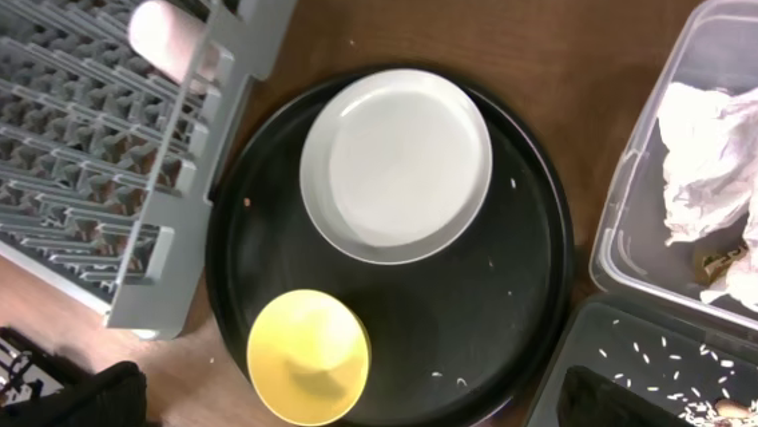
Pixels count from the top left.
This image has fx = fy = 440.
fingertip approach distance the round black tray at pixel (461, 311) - 255 mm
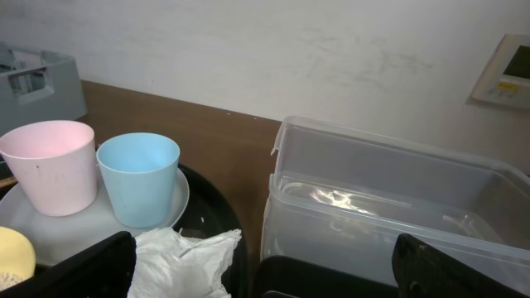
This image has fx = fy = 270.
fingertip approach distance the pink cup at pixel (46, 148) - 186 mm
